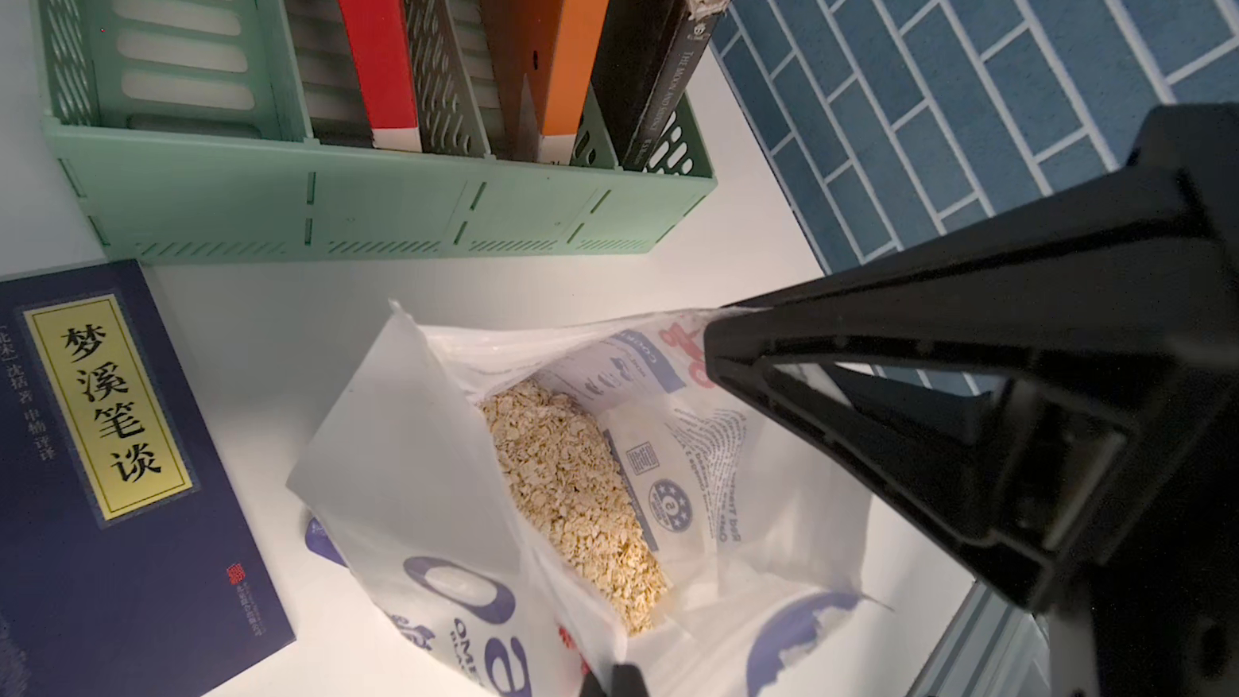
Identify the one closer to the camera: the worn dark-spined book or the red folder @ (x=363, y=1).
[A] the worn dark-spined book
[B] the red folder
B

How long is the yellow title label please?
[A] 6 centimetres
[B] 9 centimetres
B

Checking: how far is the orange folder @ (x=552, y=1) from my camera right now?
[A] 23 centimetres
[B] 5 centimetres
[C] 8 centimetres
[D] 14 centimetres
A

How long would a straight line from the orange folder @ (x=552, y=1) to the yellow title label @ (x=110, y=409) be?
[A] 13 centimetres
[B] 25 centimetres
B

